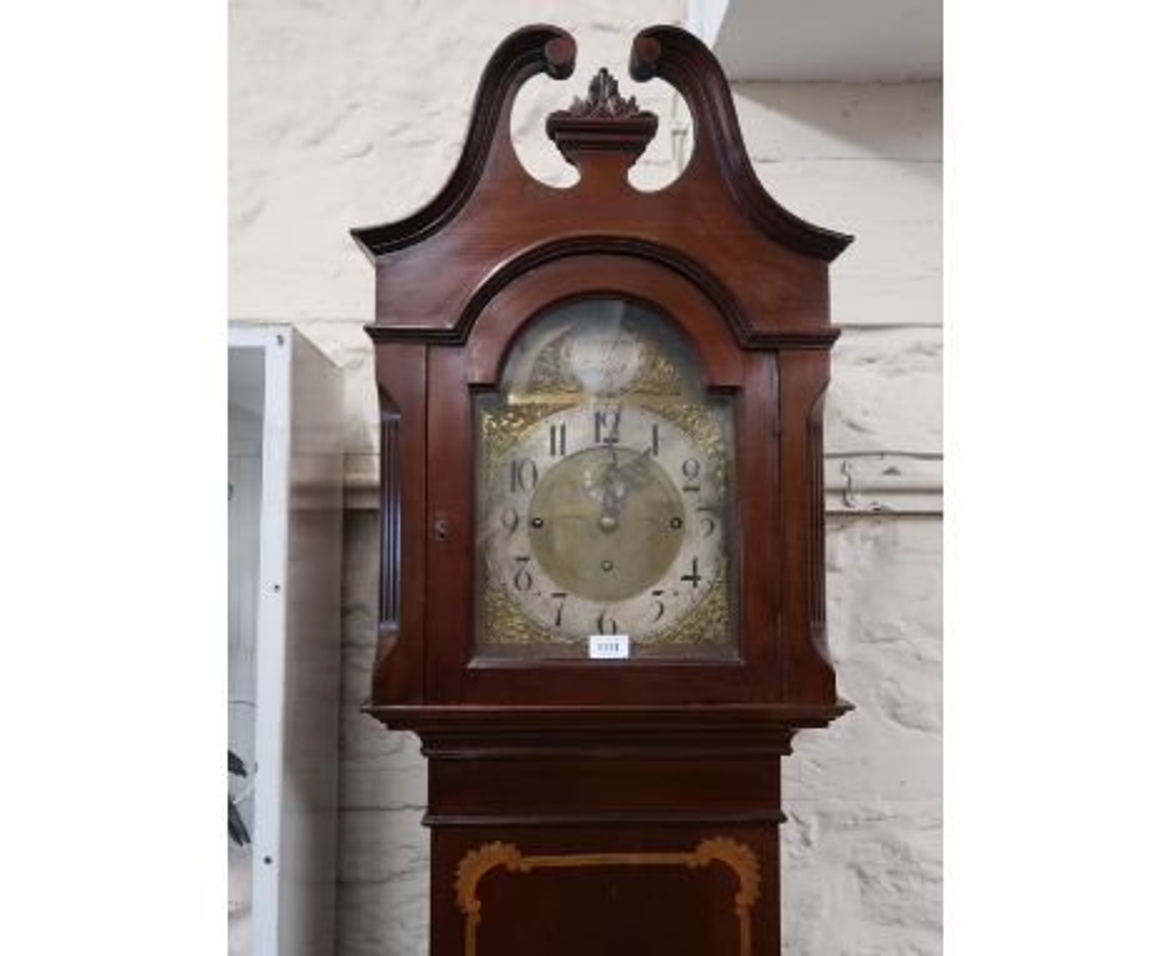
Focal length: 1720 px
Input: What depth would a depth sensor at the camera report for the engraved dial centre?
Output: About 2.0 m
Input: Check whether the distance from the camera to the brass clock dial is below 4.1 m.
Output: Yes
Input: Estimate the camera's range to the carved finial seen at [601, 123].
Output: About 2.0 m
Input: From where this photo was taken, how far away is the surface at [364, 108]?
Output: About 2.6 m
Input: I want to know how far the surface at [781, 296] is from the camera.
Output: About 2.0 m
Input: Where along the depth axis is the surface at [639, 481], counting from the camera?
Output: About 2.1 m
